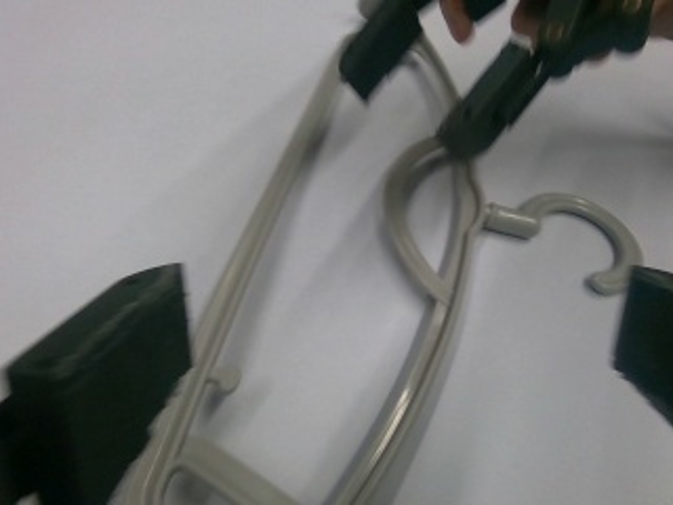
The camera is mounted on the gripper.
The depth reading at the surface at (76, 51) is 307 millimeters.
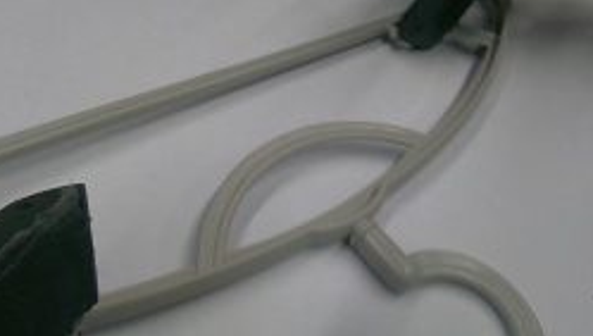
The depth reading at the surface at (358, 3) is 335 millimeters.
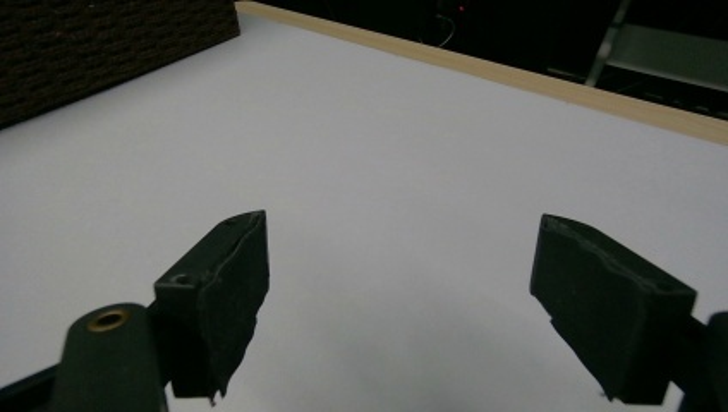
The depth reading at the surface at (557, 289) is 90 millimeters.
